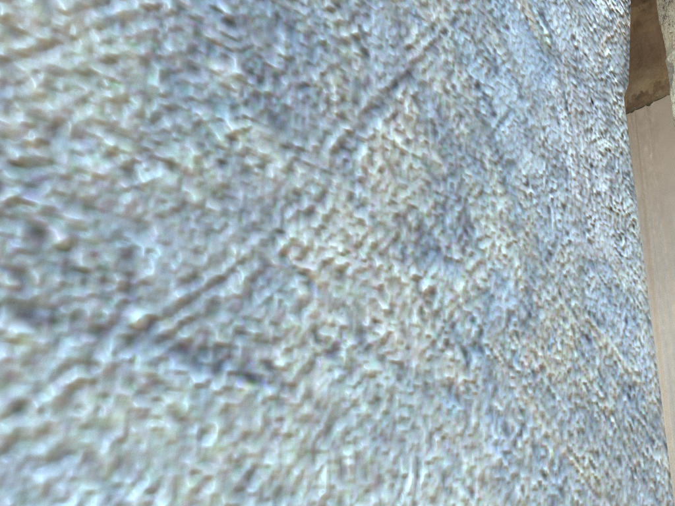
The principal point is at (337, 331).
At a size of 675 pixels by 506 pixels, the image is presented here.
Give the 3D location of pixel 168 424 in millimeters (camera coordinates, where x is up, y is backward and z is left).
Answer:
(-37, -231, 68)

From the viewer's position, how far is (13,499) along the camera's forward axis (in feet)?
0.63

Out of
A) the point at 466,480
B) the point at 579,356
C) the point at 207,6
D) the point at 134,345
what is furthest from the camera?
the point at 579,356

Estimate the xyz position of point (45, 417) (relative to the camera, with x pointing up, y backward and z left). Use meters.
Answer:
(-0.03, -0.20, 0.10)

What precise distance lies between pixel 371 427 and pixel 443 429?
0.19 ft

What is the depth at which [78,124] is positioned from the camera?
0.75 ft

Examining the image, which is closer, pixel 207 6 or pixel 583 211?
pixel 207 6

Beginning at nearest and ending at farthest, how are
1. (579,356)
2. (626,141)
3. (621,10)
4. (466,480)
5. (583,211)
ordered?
(466,480), (579,356), (583,211), (626,141), (621,10)

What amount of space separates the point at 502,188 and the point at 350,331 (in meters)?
0.19

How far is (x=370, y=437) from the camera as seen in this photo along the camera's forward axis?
298mm

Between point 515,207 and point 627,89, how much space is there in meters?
14.5

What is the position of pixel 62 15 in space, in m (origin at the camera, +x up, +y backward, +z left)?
(0.13, -0.23, 0.11)

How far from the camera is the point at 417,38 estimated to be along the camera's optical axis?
0.39 m

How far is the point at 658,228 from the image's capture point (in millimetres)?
11468

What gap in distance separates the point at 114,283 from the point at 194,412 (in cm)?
6

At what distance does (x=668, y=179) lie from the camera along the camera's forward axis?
1142 centimetres

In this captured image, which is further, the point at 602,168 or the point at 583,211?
the point at 602,168

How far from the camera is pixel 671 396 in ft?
35.5

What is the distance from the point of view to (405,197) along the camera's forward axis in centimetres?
35

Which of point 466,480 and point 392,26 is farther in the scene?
point 392,26

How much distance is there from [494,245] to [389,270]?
4.3 inches

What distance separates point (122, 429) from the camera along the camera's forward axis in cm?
22

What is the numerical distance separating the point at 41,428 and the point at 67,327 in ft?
0.12
